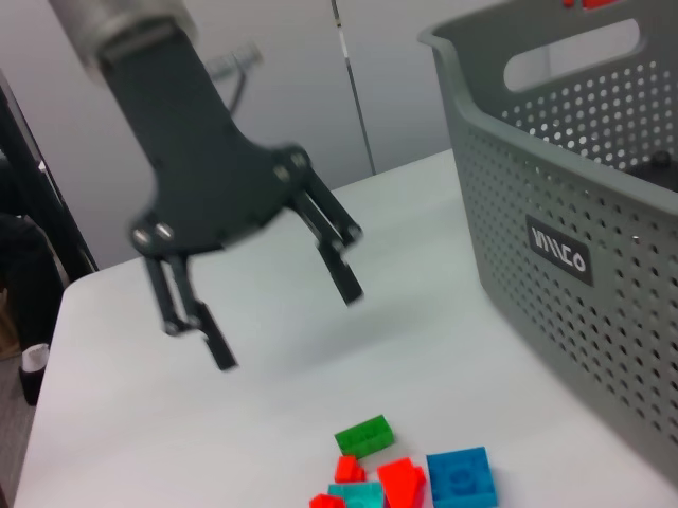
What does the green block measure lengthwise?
3.1 cm
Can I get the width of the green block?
1.8 cm
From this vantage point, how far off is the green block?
37.0 cm
